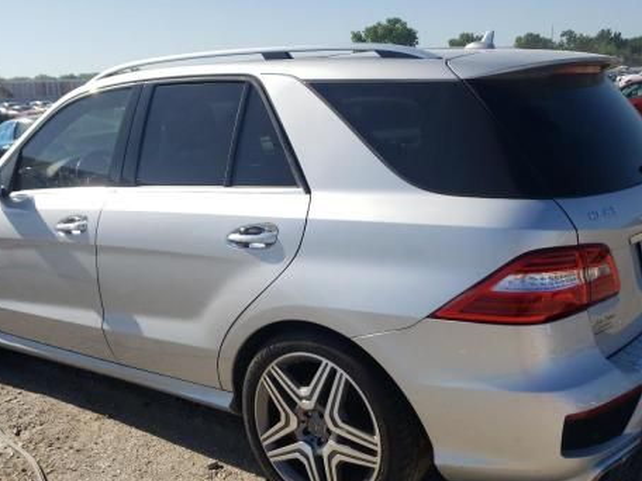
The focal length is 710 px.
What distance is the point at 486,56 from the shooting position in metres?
2.76

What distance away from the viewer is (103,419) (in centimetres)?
383

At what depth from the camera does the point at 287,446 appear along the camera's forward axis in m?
2.88

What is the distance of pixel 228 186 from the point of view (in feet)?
9.87

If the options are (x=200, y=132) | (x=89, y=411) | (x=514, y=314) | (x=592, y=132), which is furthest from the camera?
(x=89, y=411)

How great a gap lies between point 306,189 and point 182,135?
851 mm

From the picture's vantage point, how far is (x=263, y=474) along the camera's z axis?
323 cm

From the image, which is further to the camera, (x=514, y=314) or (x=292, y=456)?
(x=292, y=456)

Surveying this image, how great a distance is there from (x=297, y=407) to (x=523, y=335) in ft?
3.25

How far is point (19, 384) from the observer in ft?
14.2

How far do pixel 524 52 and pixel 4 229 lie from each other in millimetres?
2831

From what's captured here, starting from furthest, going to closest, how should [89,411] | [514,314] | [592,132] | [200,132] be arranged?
1. [89,411]
2. [200,132]
3. [592,132]
4. [514,314]

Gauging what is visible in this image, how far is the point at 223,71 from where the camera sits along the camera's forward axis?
3185 mm

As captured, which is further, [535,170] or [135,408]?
[135,408]

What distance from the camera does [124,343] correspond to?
3.40 m

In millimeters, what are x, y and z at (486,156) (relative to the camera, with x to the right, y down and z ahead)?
(548, -277, 2381)

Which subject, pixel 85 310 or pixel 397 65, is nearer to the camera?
pixel 397 65

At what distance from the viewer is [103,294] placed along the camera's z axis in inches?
135

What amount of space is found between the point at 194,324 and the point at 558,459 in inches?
61.7

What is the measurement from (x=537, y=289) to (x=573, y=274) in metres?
0.13

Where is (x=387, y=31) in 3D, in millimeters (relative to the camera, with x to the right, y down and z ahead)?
(5999, -18787, 65038)

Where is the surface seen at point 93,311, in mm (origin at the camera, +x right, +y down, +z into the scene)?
(-1142, 357, 3516)

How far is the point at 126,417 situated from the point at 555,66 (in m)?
2.80
